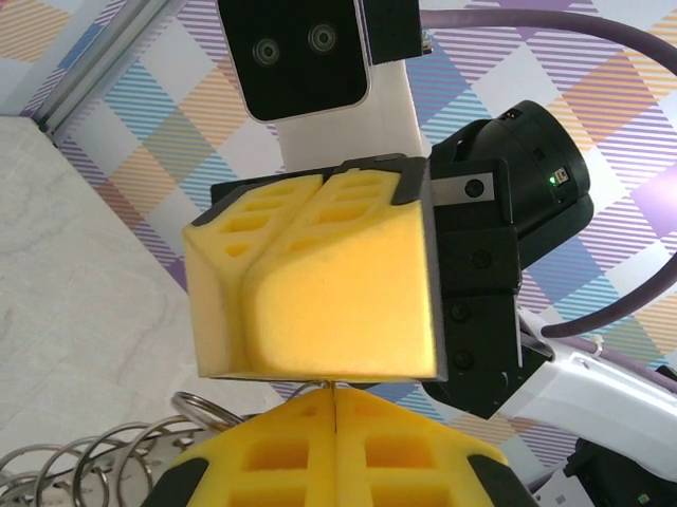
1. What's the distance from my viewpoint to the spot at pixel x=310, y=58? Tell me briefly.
5 inches or so.
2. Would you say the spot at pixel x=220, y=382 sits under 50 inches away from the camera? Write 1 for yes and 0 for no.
1
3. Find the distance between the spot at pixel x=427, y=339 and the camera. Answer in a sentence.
The depth is 3 inches.
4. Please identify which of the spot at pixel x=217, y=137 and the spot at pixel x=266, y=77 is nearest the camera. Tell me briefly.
The spot at pixel x=266, y=77, I think.
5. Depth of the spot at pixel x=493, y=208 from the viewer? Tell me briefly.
5 inches from the camera.
